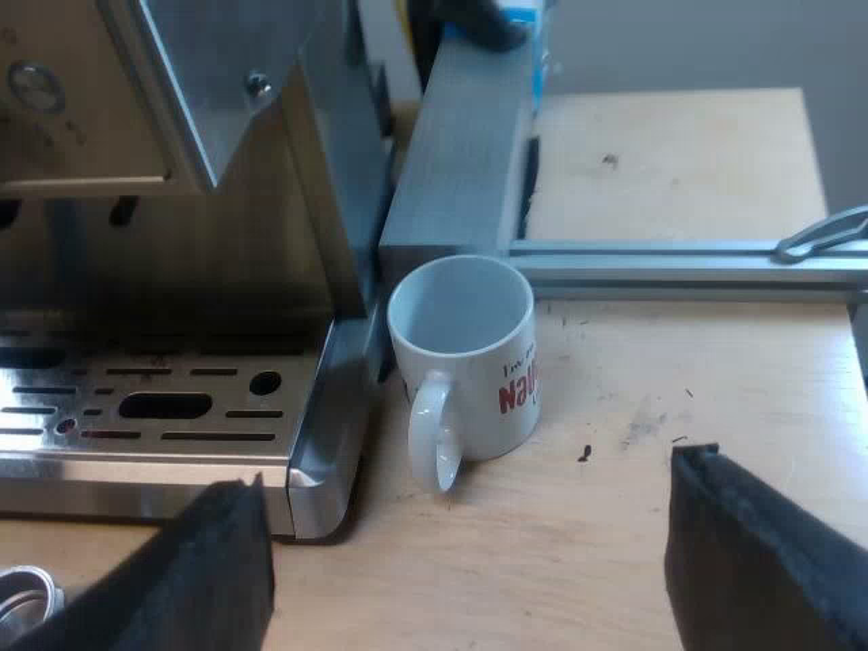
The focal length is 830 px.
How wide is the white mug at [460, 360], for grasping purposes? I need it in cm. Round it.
~7cm
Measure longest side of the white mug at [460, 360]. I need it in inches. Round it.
~5in
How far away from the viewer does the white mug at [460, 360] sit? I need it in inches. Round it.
~17in
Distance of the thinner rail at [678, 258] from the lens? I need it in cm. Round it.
~55cm
